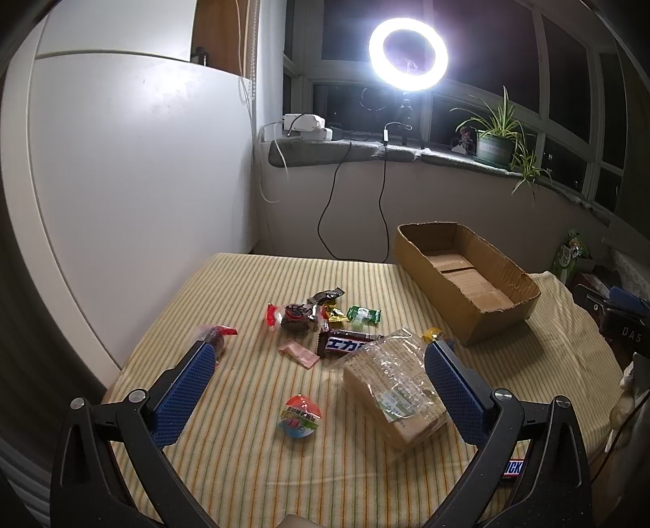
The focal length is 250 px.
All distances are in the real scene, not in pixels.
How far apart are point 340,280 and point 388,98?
4.177 feet

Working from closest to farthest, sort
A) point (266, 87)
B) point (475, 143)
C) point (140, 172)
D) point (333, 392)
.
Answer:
point (333, 392), point (140, 172), point (266, 87), point (475, 143)

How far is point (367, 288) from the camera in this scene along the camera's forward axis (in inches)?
15.18

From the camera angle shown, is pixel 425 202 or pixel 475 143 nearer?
pixel 425 202

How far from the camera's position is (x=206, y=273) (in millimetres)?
408

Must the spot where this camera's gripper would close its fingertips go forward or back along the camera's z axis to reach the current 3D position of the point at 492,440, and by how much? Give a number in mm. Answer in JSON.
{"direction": "back", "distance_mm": 89}

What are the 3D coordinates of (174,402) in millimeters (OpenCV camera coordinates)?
(-49, 45, 66)

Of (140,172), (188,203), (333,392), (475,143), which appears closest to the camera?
(333,392)

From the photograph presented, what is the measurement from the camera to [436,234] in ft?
1.56

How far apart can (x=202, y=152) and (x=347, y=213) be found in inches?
17.00

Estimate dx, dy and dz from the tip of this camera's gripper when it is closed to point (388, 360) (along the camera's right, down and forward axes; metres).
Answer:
(0.067, 0.053, 0.094)

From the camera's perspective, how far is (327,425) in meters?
0.20

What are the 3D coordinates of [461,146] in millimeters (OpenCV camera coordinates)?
(748, -653, 1051)

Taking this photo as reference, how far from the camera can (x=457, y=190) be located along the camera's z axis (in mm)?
636

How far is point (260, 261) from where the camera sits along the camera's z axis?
443 millimetres

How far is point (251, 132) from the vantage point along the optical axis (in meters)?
0.61

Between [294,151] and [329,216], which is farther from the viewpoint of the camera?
[329,216]

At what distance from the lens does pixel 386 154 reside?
0.61 m

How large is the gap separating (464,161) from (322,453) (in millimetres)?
764

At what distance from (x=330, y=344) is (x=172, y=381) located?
0.22 metres

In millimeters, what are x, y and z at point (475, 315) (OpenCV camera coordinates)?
(188, 56, 258)

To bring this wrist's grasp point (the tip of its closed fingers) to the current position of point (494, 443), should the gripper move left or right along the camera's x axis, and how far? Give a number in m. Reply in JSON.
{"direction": "right", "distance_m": 0.045}

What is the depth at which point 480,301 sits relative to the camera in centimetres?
34.8

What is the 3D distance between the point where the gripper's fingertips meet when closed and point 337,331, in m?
0.16

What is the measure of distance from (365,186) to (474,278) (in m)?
0.40

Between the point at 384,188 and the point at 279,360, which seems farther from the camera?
the point at 384,188

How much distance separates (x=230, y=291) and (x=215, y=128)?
1.153 ft
